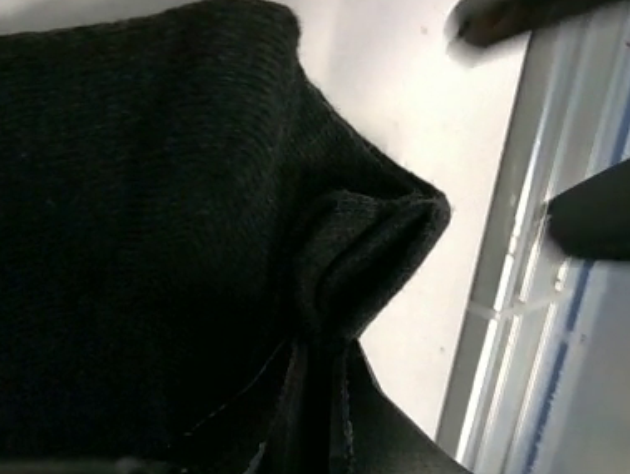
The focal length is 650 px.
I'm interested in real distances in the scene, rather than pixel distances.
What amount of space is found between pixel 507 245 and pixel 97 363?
5.80 inches

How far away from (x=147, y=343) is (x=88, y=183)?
3.1cm

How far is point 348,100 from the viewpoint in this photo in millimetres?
146

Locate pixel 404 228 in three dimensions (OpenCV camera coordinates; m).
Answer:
(0.020, -0.002, 0.147)

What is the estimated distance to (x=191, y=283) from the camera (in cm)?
11.8

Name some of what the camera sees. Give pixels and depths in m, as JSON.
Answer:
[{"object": "black sock", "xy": [55, 202], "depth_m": 0.103}]

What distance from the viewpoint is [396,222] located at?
14.3 cm

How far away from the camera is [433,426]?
22.0 centimetres

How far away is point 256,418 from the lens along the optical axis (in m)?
0.094

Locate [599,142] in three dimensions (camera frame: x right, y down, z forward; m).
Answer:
(0.107, -0.036, 0.240)

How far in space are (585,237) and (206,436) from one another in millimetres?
60

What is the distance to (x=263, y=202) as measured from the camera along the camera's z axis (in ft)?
0.393

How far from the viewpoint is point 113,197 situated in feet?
0.355

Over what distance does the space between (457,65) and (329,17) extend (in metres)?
0.049

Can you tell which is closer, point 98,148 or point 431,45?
point 98,148

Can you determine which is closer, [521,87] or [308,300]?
[308,300]

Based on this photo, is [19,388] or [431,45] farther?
[431,45]

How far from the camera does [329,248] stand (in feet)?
0.446
